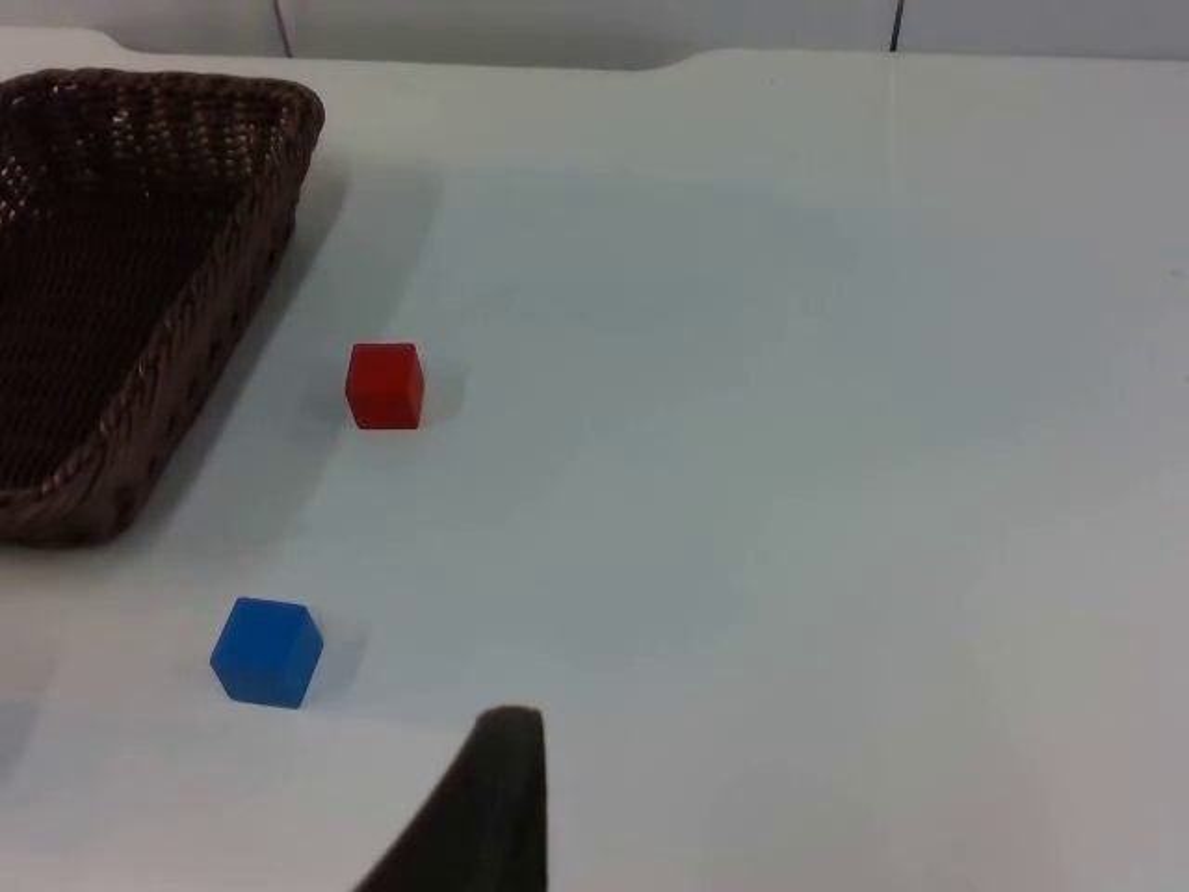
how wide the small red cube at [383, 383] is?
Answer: 3.7 cm.
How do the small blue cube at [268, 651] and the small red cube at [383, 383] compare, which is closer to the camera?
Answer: The small blue cube.
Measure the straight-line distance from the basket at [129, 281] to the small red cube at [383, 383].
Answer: 17.6 cm.
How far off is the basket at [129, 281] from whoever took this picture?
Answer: 59.4 cm.
